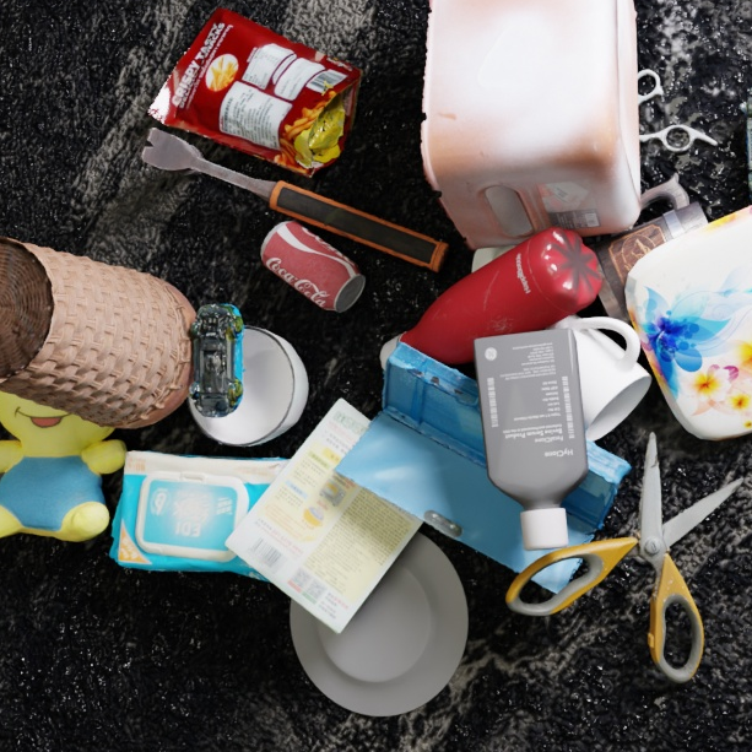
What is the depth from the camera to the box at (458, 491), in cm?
96.9
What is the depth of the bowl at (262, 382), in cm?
108.5
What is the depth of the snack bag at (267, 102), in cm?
112.9
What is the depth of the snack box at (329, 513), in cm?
102.6
